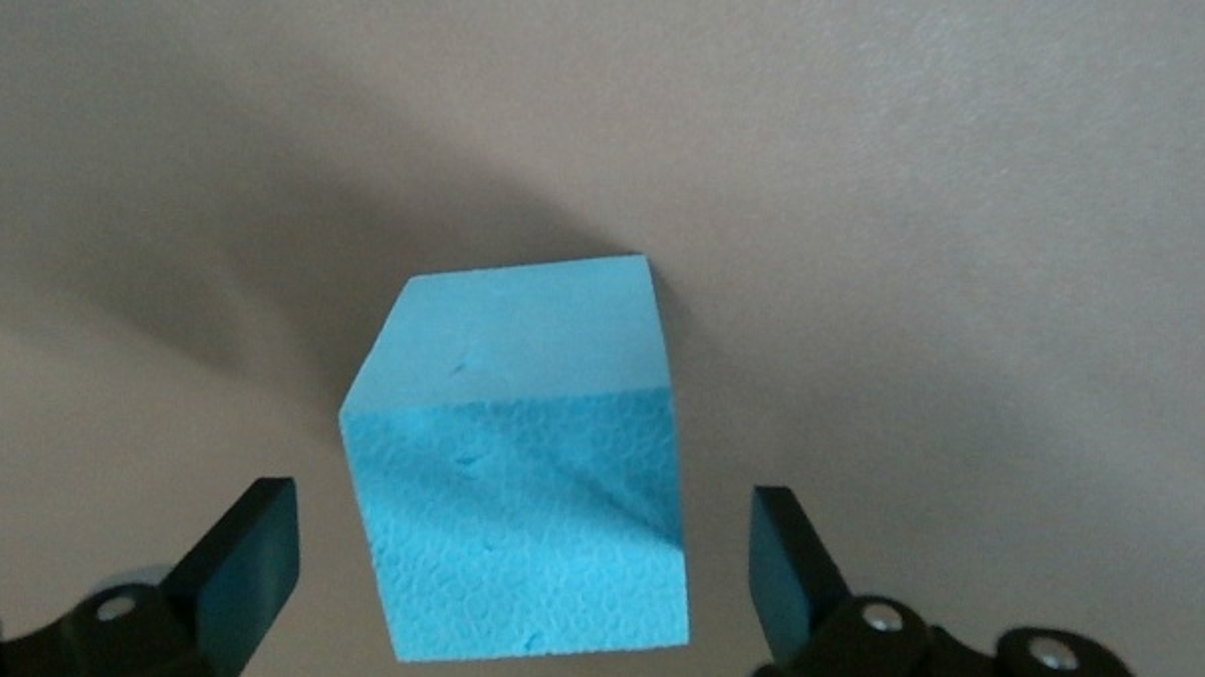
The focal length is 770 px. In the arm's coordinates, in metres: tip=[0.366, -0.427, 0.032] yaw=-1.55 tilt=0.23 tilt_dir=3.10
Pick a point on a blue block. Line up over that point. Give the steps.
Blue block: at (524, 480)
Spot straight below the gripper: (525, 523)
Error right in the picture ≈ 0.002 m
Error up in the picture ≈ 0.026 m
Picture right, in the arm's axes = (cos(yaw), sin(yaw)) = (cos(-1.55), sin(-1.55)) = (0.021, -1.000)
Picture up, in the arm's axes = (-sin(yaw), cos(yaw)) = (1.000, 0.021)
Move = error right · picture right + error up · picture up = 0.002 · (0.021, -1.000) + 0.026 · (1.000, 0.021) = (0.026, -0.001) m
Target = tip + move = (0.366, -0.427) + (0.026, -0.001) = (0.392, -0.428) m
Distance to move = √(0.026² + (-0.001)²) = 0.026 m
Already lined up (within 0.02 m)? 0.026 ≥ 0.02, so no
